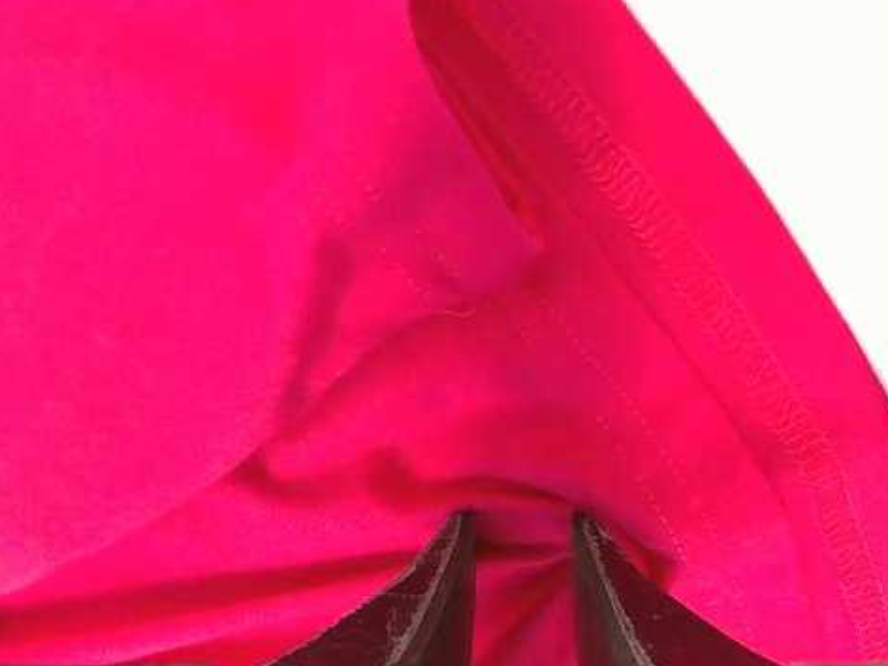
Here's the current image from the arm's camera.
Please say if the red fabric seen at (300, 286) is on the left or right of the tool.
left
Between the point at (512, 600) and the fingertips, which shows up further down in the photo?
the point at (512, 600)
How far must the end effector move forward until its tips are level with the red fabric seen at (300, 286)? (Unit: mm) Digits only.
23
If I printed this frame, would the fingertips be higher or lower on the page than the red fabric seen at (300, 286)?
lower
